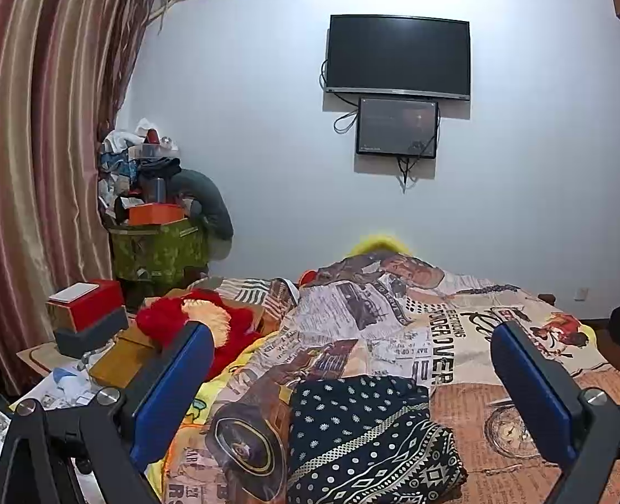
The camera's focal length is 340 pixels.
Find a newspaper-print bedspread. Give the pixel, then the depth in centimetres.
(462,360), 60cm
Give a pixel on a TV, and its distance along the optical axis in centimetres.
(397,57), 147cm
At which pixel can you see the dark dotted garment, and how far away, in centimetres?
(369,448), 37cm
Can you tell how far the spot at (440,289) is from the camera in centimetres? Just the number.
95
